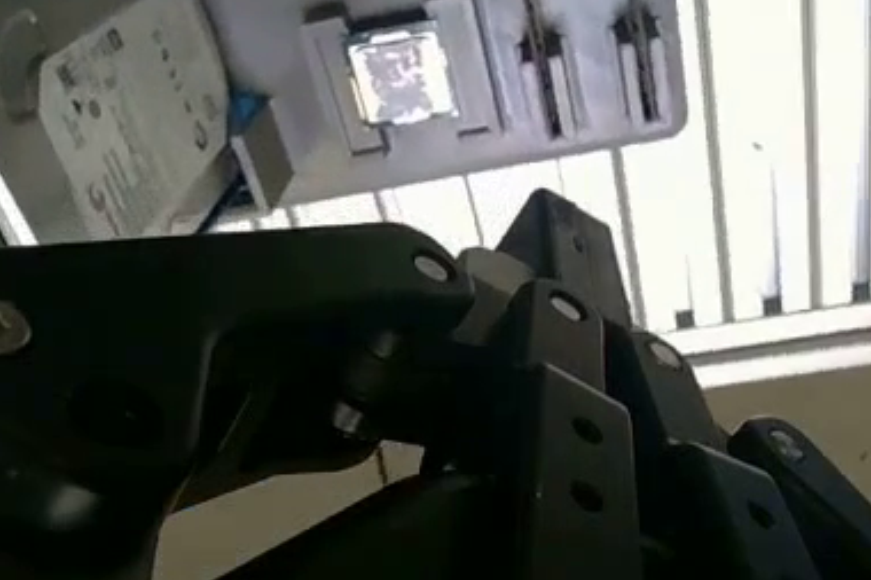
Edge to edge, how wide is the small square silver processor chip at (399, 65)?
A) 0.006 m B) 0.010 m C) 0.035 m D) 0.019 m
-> C) 0.035 m
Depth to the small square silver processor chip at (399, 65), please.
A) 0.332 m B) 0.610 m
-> A) 0.332 m
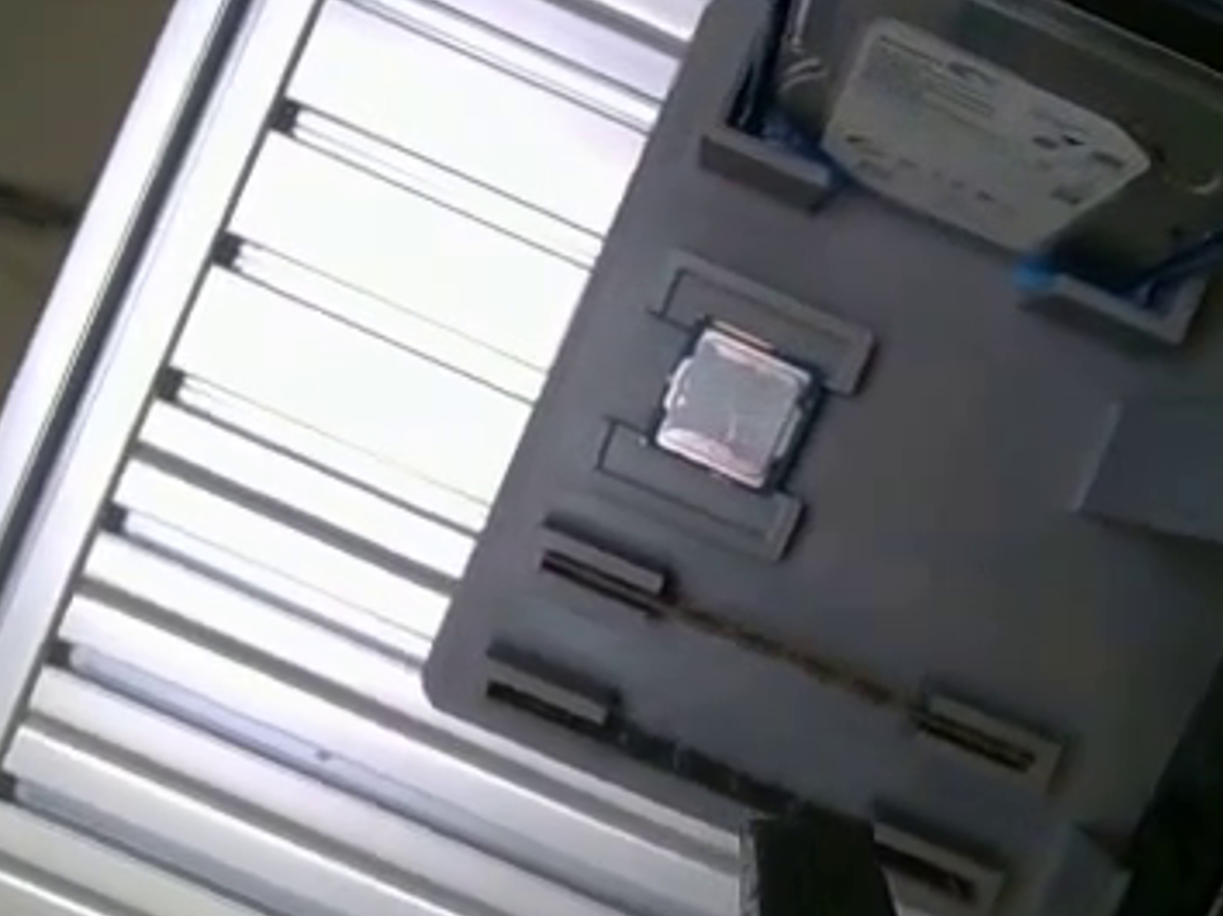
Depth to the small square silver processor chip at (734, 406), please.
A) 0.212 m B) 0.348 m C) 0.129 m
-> B) 0.348 m
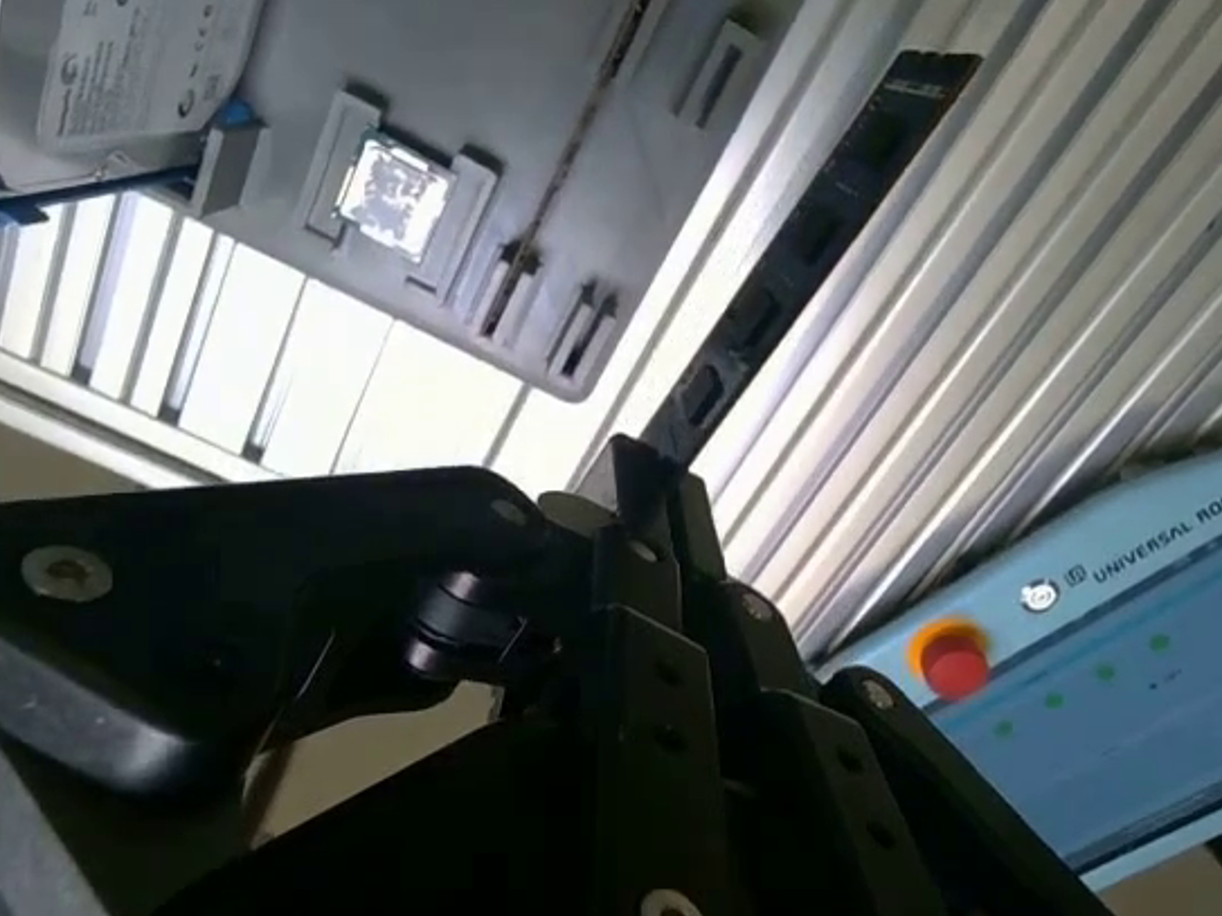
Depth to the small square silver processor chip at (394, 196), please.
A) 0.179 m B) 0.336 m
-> B) 0.336 m
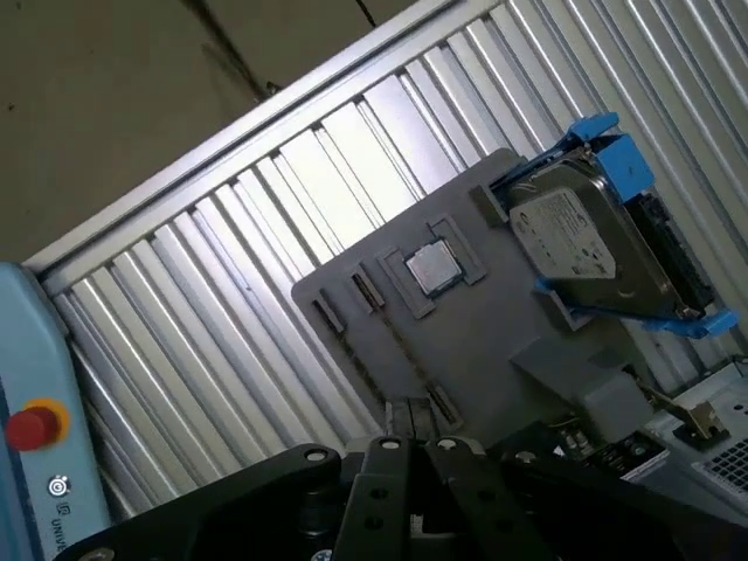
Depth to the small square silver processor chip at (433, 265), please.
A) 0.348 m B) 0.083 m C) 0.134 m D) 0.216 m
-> A) 0.348 m
